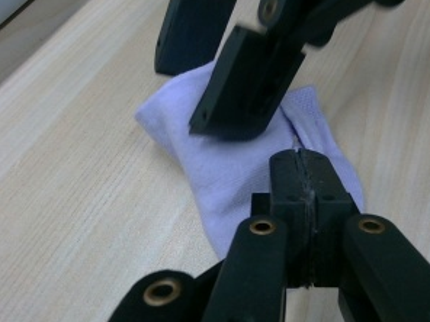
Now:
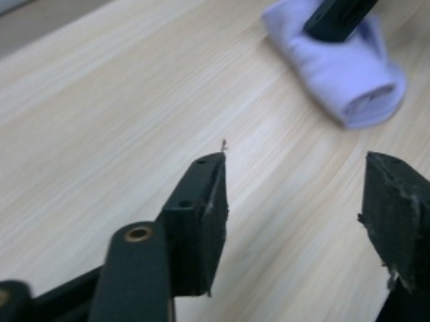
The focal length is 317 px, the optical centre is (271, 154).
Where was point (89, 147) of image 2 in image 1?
out of view
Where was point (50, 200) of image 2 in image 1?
out of view
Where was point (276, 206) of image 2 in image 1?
out of view
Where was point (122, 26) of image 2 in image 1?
out of view
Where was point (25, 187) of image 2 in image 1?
out of view
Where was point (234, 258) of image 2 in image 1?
out of view
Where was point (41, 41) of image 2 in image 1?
out of view
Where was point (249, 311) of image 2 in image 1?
out of view
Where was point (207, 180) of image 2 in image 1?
on the gripper
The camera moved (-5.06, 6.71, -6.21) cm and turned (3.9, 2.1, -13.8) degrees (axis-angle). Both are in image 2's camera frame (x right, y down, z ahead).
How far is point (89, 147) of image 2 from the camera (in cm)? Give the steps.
In image 1: out of view, so can't triangulate
Depth by eye ≈ 15.3 cm
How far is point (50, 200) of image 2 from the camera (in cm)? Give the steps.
In image 1: out of view, so can't triangulate
Depth by eye ≈ 13.8 cm
